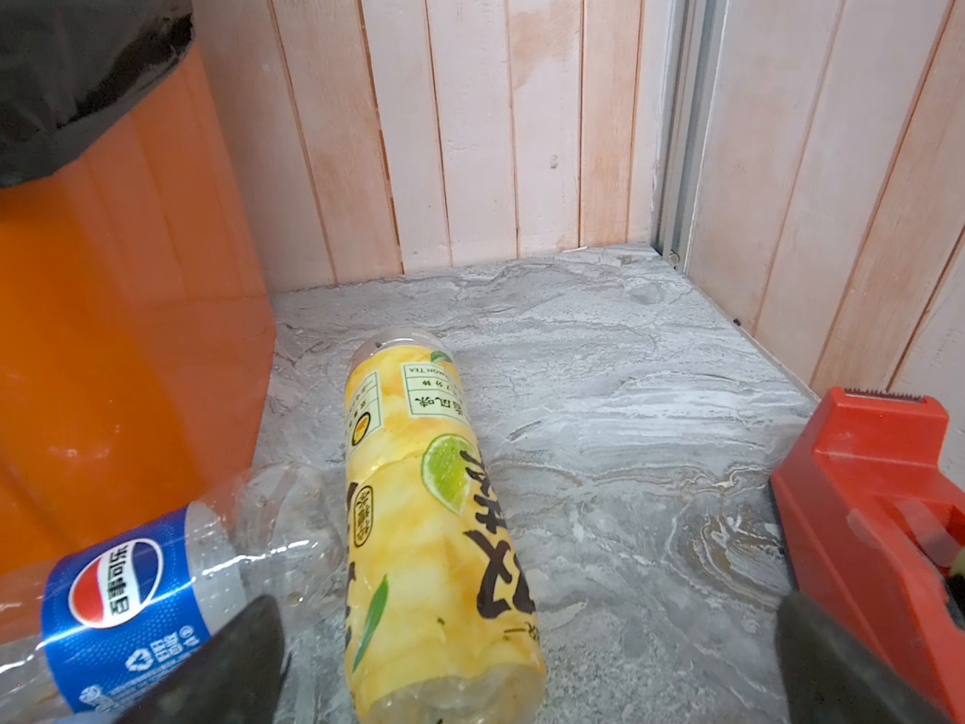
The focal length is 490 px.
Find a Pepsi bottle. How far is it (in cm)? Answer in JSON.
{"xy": [61, 641], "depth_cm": 15.3}
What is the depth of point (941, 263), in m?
0.29
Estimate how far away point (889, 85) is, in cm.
30.2
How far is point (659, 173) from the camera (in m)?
0.51
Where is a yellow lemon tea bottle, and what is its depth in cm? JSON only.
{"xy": [446, 672], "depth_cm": 13.5}
